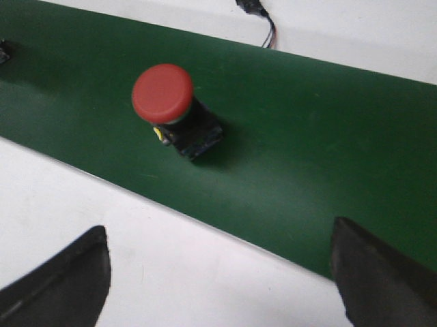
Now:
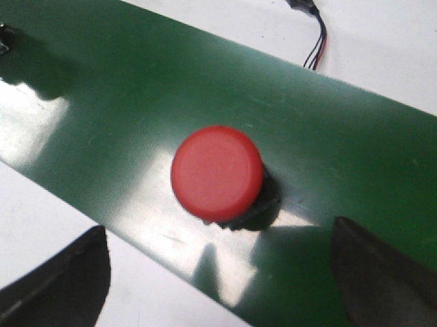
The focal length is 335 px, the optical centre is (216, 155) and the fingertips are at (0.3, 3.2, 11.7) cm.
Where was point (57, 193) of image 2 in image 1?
[56, 156]
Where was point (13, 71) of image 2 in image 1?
[15, 73]
